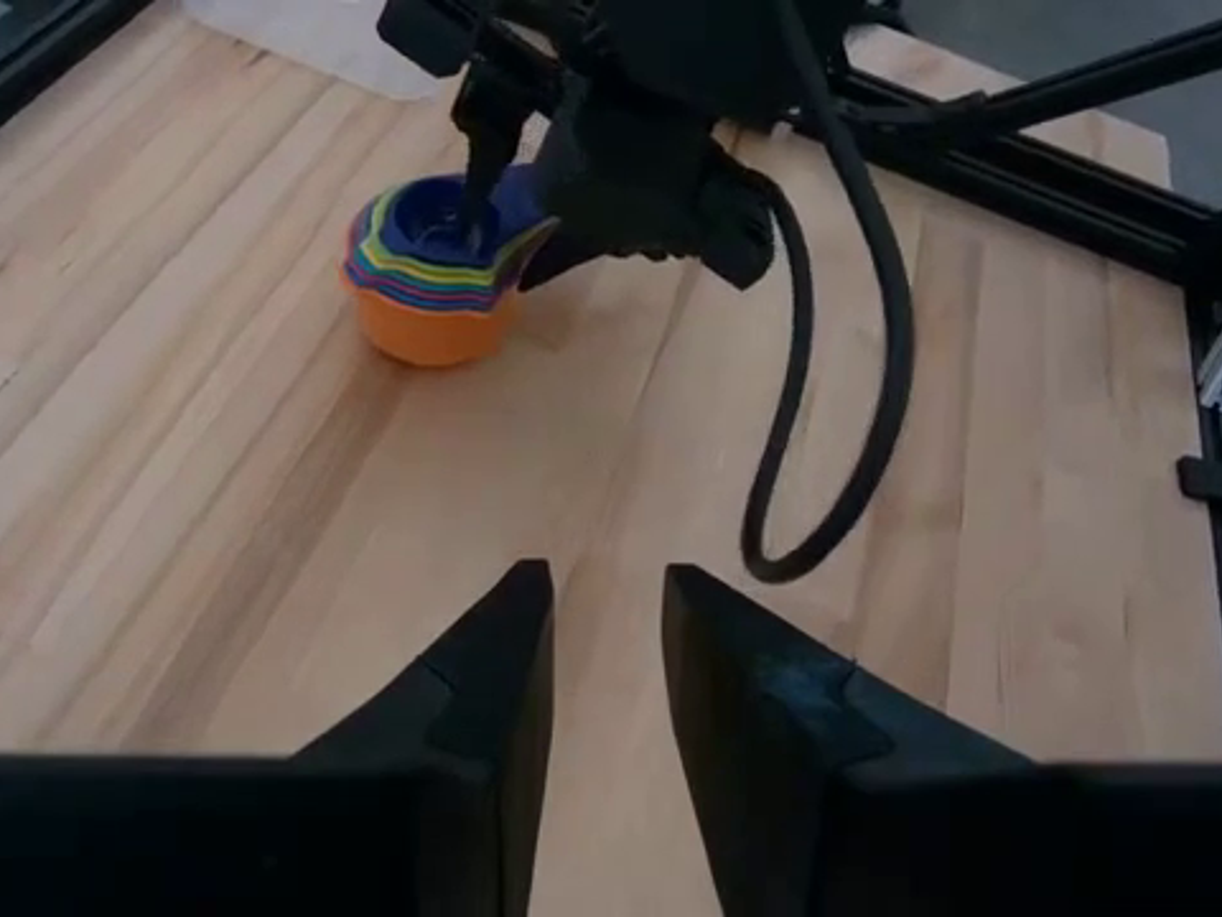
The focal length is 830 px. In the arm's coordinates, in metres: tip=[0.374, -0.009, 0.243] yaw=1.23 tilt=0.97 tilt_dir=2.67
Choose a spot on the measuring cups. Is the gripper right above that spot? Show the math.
Measuring cups: at (421, 276)
Spot straight below the gripper: (451, 889)
Error right in the picture ≈ -0.037 m
Error up in the picture ≈ 0.237 m
Picture right, in the arm's axes = (cos(yaw), sin(yaw)) = (cos(1.23), sin(1.23)) = (0.334, 0.942)
Picture up, in the arm's axes = (-sin(yaw), cos(yaw)) = (-0.942, 0.334)
Move = error right * picture right + error up * picture up = -0.037 * (0.334, 0.942) + 0.237 * (-0.942, 0.334) = (-0.236, 0.044) m
Goal = tip + move = (0.374, -0.009) + (-0.236, 0.044) = (0.138, 0.035) m
Length of the move = sqrt((-0.236)^2 + 0.044^2) = 0.240 m
Lined up (within 0.02 m)? 0.240 >= 0.02, so no
